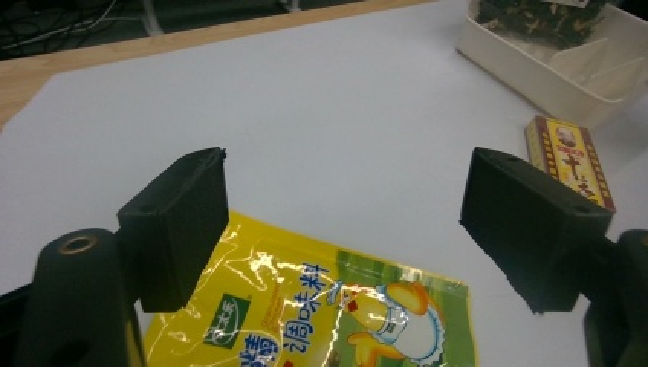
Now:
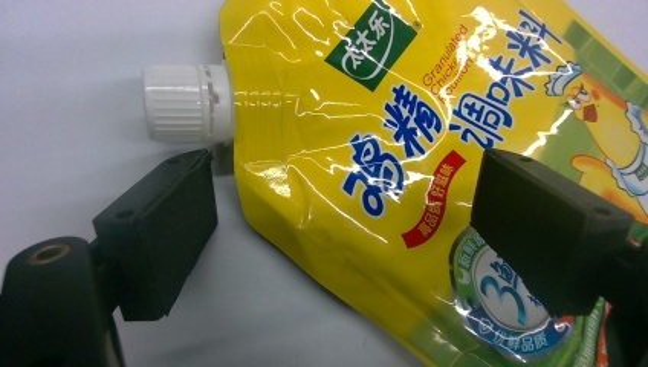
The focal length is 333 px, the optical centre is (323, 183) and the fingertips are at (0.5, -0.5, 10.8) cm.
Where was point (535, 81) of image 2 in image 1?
[321, 299]
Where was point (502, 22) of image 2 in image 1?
[295, 273]
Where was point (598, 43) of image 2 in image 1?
[356, 256]
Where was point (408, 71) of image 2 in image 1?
[252, 324]
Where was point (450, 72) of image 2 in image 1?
[276, 312]
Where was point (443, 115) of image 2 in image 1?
[277, 340]
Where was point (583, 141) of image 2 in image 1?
[351, 325]
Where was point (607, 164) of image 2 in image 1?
[368, 332]
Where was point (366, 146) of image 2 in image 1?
out of view
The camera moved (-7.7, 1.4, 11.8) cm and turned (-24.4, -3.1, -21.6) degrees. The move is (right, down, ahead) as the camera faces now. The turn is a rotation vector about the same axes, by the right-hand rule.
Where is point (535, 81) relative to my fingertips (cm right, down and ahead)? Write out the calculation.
In image 1: (321, 299)
Lens distortion: small
Without the rotation = (321, 299) rotated by (24.4, 3.1, 21.6) degrees = (324, 151)
Disparity in x = 324 - 535 = -211 px
Pixels from centre = 324 - 323 = 1 px
Depth = (focal length * move right - pixels from centre * move ahead) / disparity = (333 * (-7.7) - 1 * 11.8) / (-211) = (-2564.1 - 11.8) / (-211) = -2575.9 / (-211) = 12.2 cm
Right of the camera = (x - centre x) * depth / focal length = (535 - 323) * 12.2 / 333 = 7.8 cm
Down from the camera = (y - centre y) * depth / focal length = (81 - 183) * 12.2 / 333 = -3.7 cm
Offset = (right, down, depth) - fingertips = (7.8, -3.7, 12.2) - (0.5, -0.5, 10.8) = (7.3, -3.2, 1.4) cm
Between the fingers? no
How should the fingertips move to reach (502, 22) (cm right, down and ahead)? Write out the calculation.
In image 1: (295, 273)
Lens distortion: small
Without the rotation = (295, 273) rotated by (24.4, 3.1, 21.6) degrees = (309, 119)
Disparity in x = 309 - 502 = -193 px
Pixels from centre = 309 - 323 = -14 px
Depth = (focal length * move right - pixels from centre * move ahead) / disparity = (333 * (-7.7) - (-14) * 11.8) / (-193) = (-2564.1 - (-165.2)) / (-193) = -2398.9 / (-193) = 12.4 cm
Right of the camera = (x - centre x) * depth / focal length = (502 - 323) * 12.4 / 333 = 6.7 cm
Down from the camera = (y - centre y) * depth / focal length = (22 - 183) * 12.4 / 333 = -6.0 cm
Offset = (right, down, depth) - fingertips = (6.7, -6.0, 12.4) - (0.5, -0.5, 10.8) = (6.2, -5.5, 1.6) cm
Between the fingers? no
